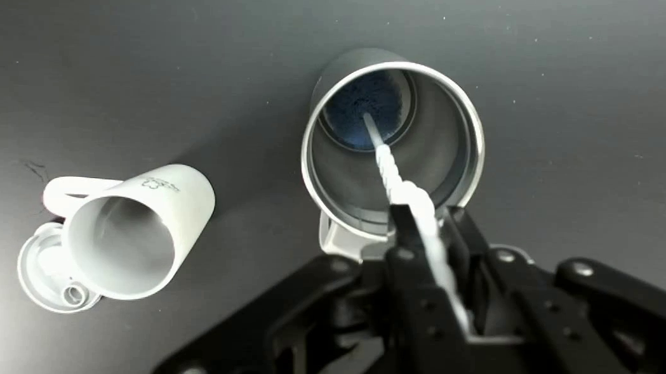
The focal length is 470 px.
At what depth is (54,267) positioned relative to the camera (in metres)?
0.472

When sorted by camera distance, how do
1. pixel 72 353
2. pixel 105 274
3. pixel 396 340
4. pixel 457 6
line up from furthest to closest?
pixel 72 353
pixel 457 6
pixel 105 274
pixel 396 340

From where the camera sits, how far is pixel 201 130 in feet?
1.459

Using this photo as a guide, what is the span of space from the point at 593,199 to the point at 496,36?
0.627ft

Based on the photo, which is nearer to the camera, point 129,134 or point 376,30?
point 376,30

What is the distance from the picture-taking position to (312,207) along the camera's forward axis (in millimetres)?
465

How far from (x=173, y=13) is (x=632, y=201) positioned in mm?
472

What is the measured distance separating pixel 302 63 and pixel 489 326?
1.134 feet

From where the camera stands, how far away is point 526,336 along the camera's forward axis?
94 millimetres

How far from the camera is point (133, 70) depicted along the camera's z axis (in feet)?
1.411

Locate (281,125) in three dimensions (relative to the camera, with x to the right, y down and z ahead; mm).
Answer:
(-49, -58, 442)

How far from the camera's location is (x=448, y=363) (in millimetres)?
78

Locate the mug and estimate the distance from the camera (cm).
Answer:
[121,249], 39.6 cm

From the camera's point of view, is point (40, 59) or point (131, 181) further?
point (40, 59)

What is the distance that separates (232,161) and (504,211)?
274mm

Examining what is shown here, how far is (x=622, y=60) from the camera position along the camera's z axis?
16.54 inches

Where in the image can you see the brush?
(387, 167)

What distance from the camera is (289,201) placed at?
463 millimetres

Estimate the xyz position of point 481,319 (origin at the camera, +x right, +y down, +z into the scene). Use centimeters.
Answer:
(4.2, 3.7, 12.9)
